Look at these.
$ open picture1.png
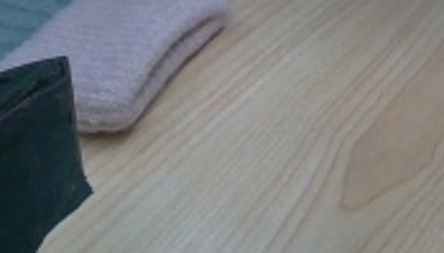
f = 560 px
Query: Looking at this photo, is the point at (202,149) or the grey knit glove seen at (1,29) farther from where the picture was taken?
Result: grey knit glove seen at (1,29)
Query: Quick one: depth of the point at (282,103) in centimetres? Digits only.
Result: 19.1
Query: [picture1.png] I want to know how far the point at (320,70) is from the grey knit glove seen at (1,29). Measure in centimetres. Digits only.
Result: 12.0
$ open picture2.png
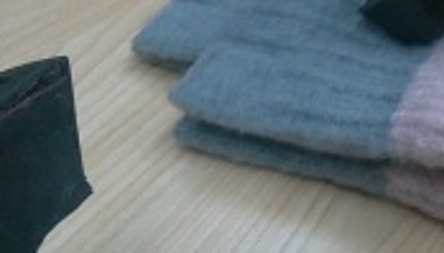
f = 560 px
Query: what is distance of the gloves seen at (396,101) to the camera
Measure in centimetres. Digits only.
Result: 14.3
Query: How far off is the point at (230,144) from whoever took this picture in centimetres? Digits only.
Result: 16.7
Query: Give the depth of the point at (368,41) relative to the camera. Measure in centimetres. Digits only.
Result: 16.1
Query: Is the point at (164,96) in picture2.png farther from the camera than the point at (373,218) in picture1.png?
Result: Yes
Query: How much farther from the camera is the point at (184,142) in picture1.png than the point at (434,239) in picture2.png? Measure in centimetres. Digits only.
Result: 4.0
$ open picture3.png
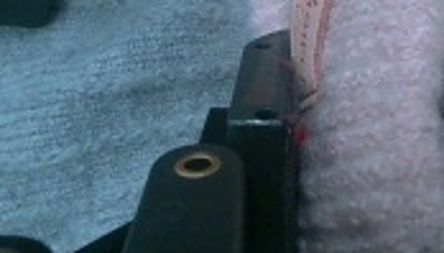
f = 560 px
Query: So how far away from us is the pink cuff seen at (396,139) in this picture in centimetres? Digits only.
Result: 8.0
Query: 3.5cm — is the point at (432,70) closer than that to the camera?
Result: No
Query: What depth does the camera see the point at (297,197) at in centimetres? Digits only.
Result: 8.9
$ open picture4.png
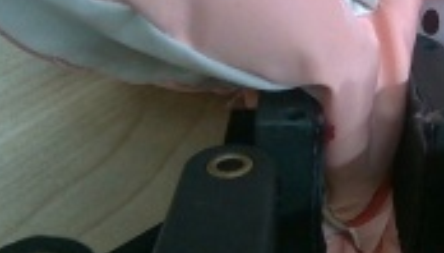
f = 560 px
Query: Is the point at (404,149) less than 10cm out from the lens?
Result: Yes
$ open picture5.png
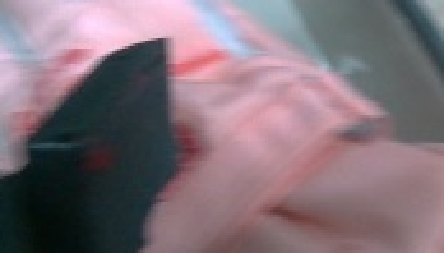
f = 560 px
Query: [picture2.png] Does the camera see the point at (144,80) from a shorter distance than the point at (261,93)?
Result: No
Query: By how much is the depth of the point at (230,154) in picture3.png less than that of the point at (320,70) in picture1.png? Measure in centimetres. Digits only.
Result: 12.7
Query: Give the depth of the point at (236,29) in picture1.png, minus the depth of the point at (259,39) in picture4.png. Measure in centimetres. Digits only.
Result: 15.6
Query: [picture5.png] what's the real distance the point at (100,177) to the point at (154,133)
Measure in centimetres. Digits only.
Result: 1.9
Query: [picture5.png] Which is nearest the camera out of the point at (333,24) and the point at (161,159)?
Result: point at (161,159)
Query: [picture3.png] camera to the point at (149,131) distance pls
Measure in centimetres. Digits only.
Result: 12.0
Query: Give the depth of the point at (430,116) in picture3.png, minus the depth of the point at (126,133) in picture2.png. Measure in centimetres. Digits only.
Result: -10.2
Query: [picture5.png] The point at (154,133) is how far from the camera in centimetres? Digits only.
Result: 9.3
